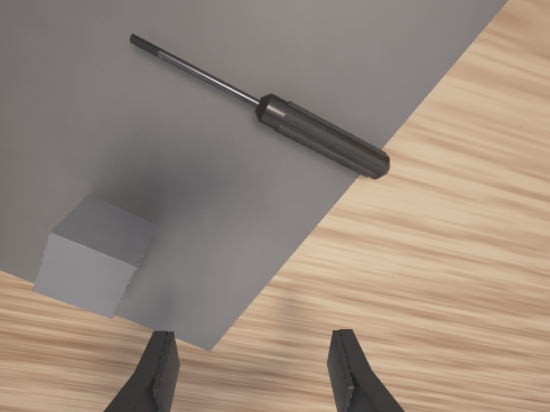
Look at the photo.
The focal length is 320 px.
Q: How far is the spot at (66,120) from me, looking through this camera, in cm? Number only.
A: 12.8
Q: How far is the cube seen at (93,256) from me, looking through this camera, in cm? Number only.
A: 11.9
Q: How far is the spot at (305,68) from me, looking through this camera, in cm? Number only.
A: 12.5
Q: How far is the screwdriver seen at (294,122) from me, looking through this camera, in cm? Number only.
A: 12.2
